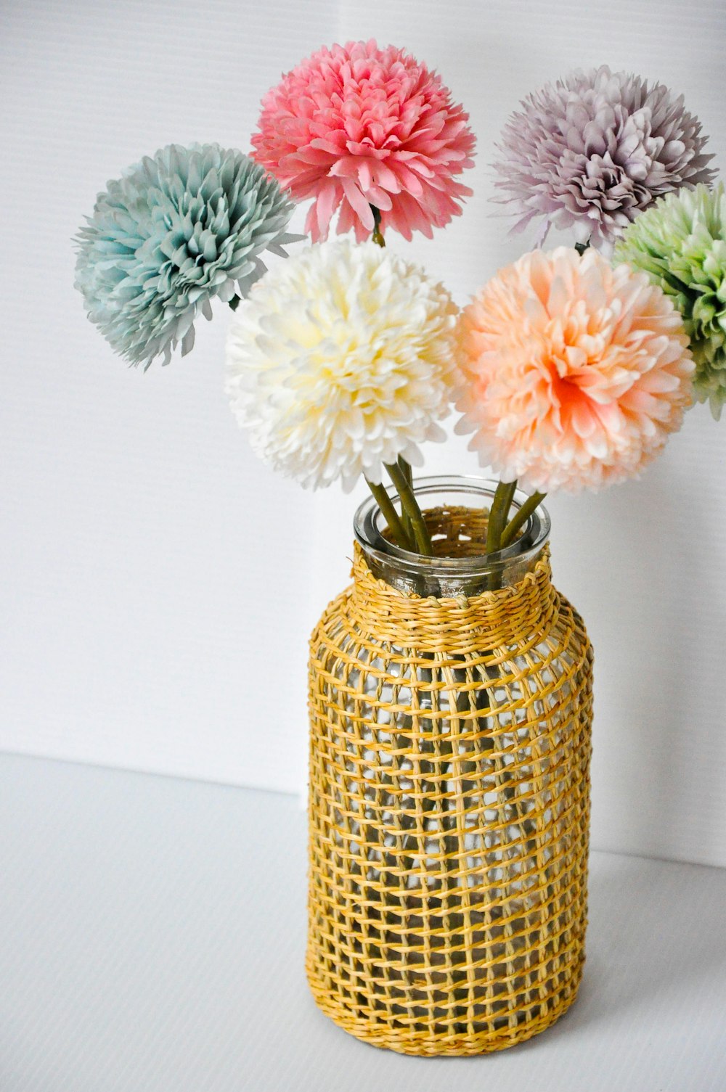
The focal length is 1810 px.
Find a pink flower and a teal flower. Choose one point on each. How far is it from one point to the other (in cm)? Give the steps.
Pink flower: at (570, 371), depth ≈ 61.1 cm
Teal flower: at (176, 244), depth ≈ 65.3 cm
Offset across the image ≈ 14.6 cm
Depth offset = 65.3 - 61.1 = 4.2 cm
Total distance = √(offset across the image² + depth offset²) = √(14.6² + 4.2²) = 15.2 cm
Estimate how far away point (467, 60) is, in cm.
79.8
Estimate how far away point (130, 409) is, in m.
0.908
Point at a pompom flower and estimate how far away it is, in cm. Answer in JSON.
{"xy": [343, 363], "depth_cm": 60.9}
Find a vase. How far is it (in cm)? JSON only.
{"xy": [447, 787], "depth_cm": 74.3}
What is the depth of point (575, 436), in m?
0.615
